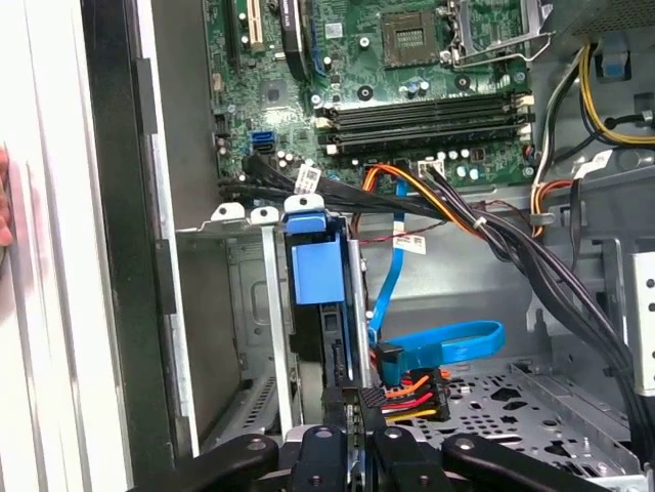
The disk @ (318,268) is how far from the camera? 18.0 cm
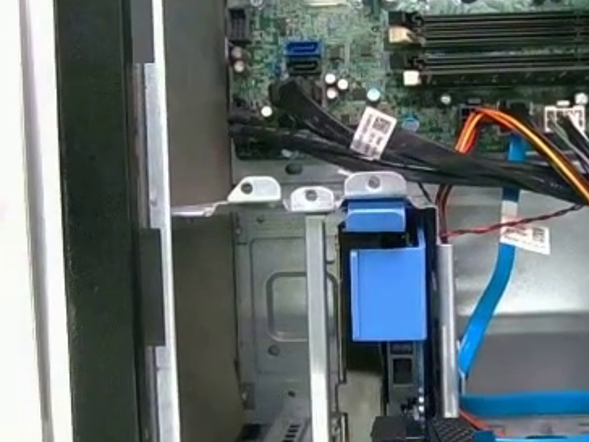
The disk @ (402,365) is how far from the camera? 18.6 cm
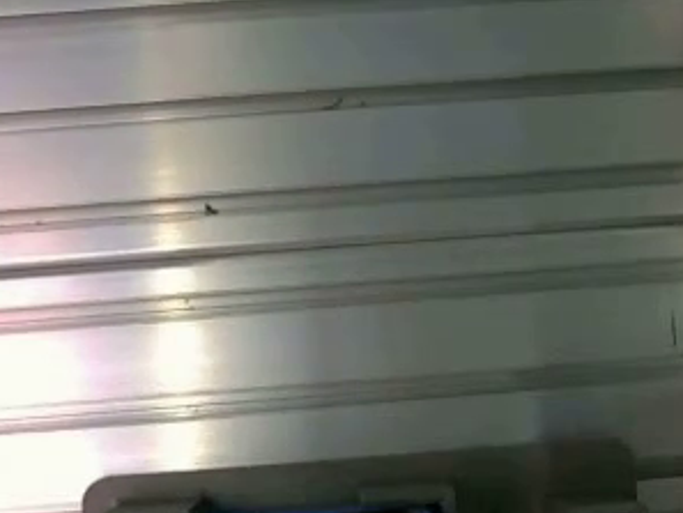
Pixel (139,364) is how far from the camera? 36.5 cm
